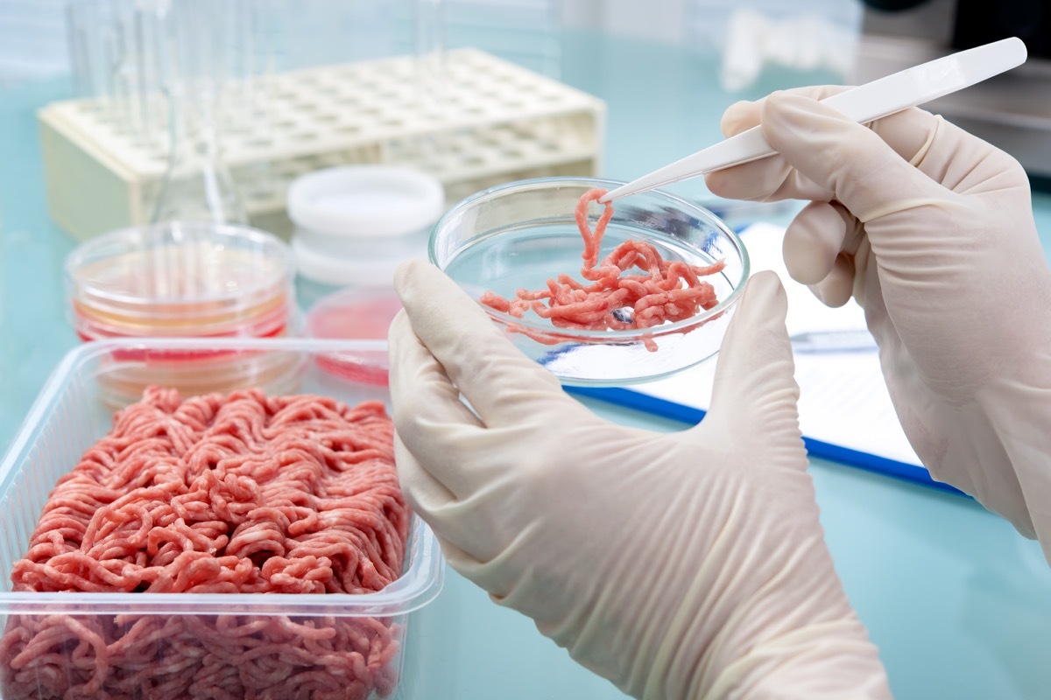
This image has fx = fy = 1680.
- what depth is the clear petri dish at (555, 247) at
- Looks like 53.7 centimeters.
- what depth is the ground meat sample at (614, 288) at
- Looks like 48.6 centimeters.
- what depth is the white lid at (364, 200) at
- Looks like 72.3 centimeters.
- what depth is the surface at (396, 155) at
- Looks like 78.0 centimeters.
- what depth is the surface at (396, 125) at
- Looks like 77.3 centimeters.
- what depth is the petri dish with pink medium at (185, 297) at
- Looks like 62.8 centimeters.
